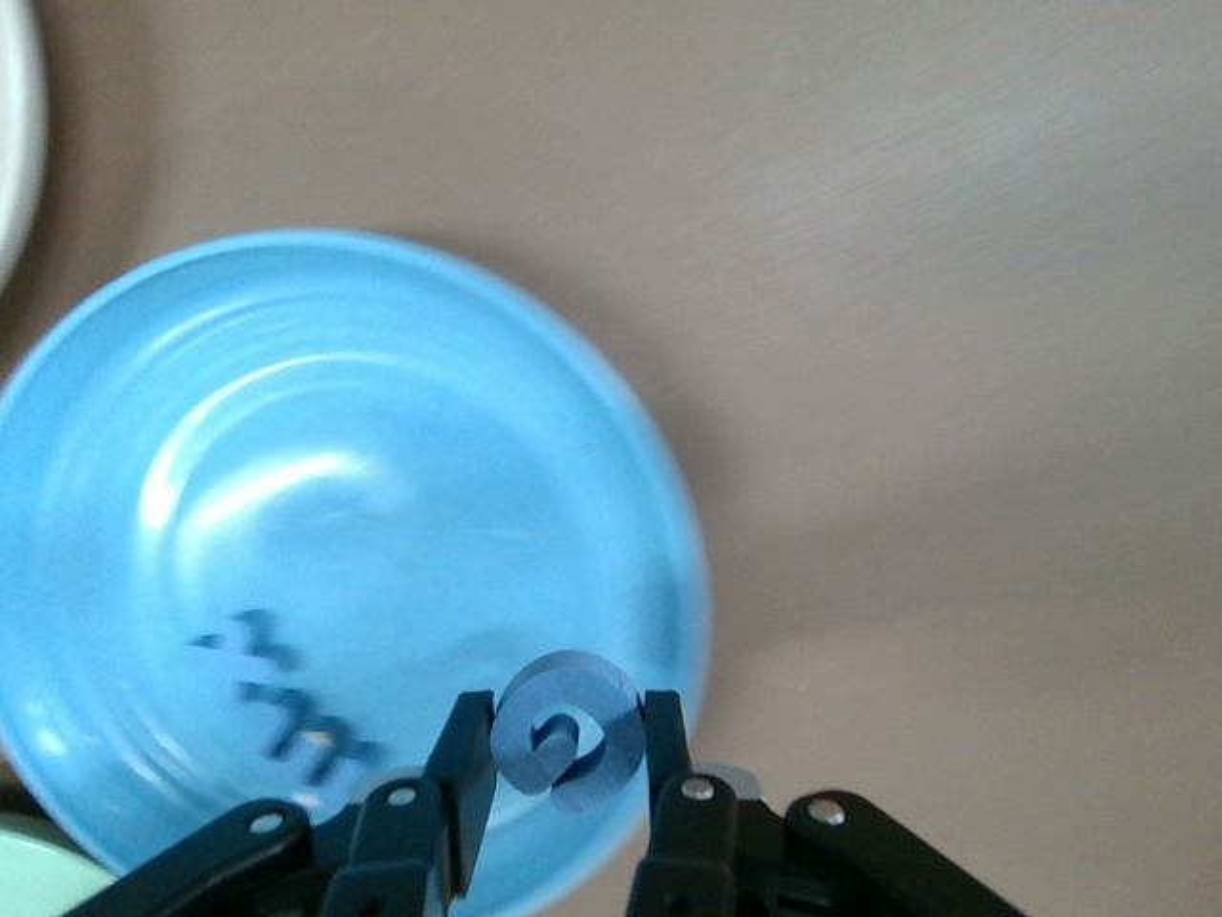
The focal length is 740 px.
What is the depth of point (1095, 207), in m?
0.194
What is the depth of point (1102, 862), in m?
0.223
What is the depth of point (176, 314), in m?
0.192
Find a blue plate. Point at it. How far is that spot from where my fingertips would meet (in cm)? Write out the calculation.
Where the fingertips would meet: pixel (566, 730), depth ≈ 16.4 cm
Blue plate: pixel (337, 434), depth ≈ 20.6 cm
Ahead = object depth - fingertip depth = 20.6 - 16.4 = 4.2 cm
Right of the fingertips ≈ -6.7 cm
Down from the fingertips ≈ -6.7 cm
Total distance = √(ahead² + right² + down²) = √(4.2² + (-6.7)² + (-6.7)²) = 10.4 cm
